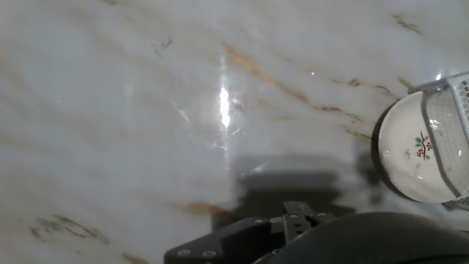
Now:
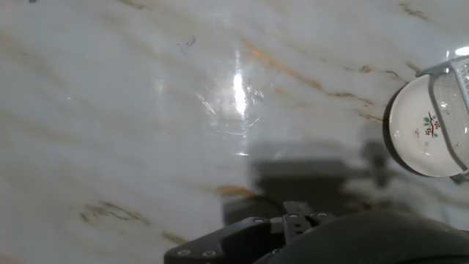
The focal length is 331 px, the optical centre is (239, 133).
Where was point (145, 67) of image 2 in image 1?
[115, 67]
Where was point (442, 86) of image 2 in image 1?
[436, 104]
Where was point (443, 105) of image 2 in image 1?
[436, 126]
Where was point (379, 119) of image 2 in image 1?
[368, 137]
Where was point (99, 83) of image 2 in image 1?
[62, 82]
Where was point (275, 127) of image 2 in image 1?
[256, 141]
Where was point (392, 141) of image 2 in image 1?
[381, 161]
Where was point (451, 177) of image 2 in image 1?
[442, 204]
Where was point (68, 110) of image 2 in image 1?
[25, 111]
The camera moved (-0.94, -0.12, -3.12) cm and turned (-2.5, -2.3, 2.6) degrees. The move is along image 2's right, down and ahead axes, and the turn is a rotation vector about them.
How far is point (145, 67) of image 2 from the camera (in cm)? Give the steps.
In image 1: (115, 67)
Lens distortion: small
Without the rotation = (115, 67) rotated by (2.5, 2.3, -2.6) degrees = (126, 58)
Disparity in x = 126 - 145 = -19 px
Pixels from centre = 126 - 239 = -113 px
Depth = (focal length × move right - pixels from centre × move ahead) / disparity = (331 × (-0.94) - (-113) × (-3.12)) / (-19) = (-311.14 - 352.56) / (-19) = -663.7 / (-19) = 34.9 cm
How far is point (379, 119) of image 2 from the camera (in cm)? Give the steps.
In image 1: (368, 137)
Lens distortion: small
Without the rotation = (368, 137) rotated by (2.5, 2.3, -2.6) degrees = (383, 116)
Disparity in x = 383 - 379 = 4 px, too small to triangulate
Estimated depth ≈ 34.6 cm
